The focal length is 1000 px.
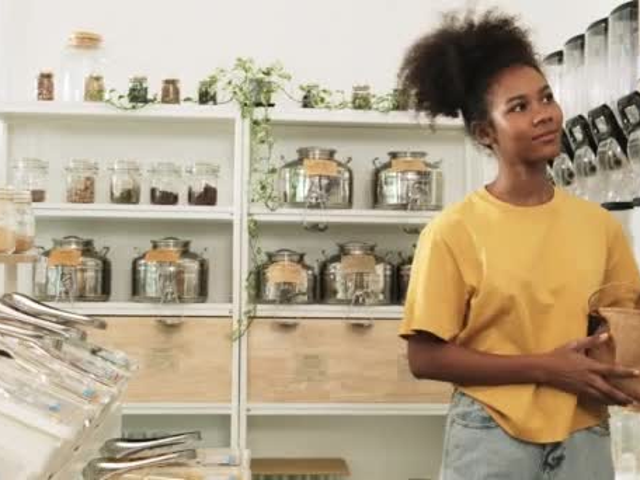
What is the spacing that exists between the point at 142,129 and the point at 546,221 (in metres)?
2.39

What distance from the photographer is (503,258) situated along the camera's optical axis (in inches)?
64.4

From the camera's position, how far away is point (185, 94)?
3.82m

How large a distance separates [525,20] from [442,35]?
197 cm

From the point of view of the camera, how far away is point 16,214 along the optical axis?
2.38m

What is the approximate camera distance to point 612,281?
1711 millimetres

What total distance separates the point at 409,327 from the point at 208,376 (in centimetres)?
182

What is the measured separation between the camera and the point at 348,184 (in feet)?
11.5

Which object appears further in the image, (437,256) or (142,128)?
(142,128)

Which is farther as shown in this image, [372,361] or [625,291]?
[372,361]

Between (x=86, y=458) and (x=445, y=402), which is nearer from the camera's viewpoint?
(x=86, y=458)

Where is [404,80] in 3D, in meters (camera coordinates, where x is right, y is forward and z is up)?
(0.17, 1.98, 0.32)

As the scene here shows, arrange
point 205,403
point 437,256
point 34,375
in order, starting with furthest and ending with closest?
point 205,403 > point 437,256 > point 34,375

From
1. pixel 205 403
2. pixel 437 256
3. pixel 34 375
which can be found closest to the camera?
pixel 34 375

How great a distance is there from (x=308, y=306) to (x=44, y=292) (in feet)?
2.97

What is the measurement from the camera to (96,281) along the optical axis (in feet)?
11.3

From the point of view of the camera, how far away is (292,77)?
152 inches

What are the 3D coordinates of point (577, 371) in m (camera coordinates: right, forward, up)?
(0.40, 1.55, -0.20)

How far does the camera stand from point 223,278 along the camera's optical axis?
380cm

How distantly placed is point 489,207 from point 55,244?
6.92 ft

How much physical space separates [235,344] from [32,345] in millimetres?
1745

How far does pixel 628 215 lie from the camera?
8.30 ft

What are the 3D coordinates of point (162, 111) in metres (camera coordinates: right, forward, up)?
(-0.55, 3.46, 0.45)
